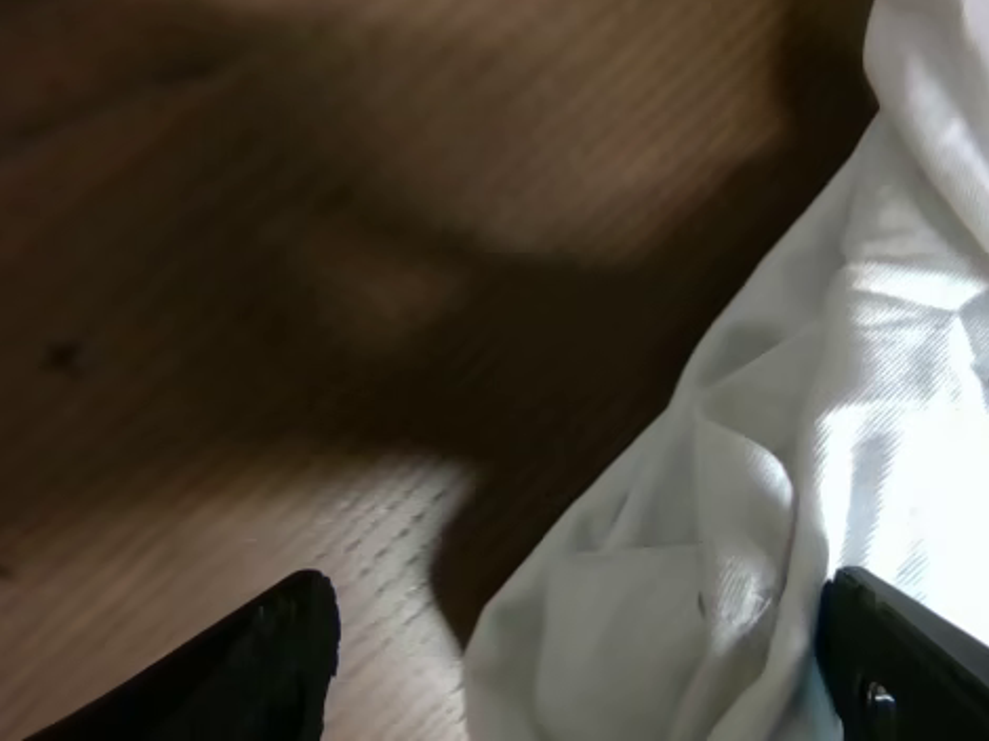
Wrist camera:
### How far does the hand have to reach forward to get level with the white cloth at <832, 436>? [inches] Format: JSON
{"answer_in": 0.7}

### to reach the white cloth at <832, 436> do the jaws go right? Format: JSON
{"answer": true}

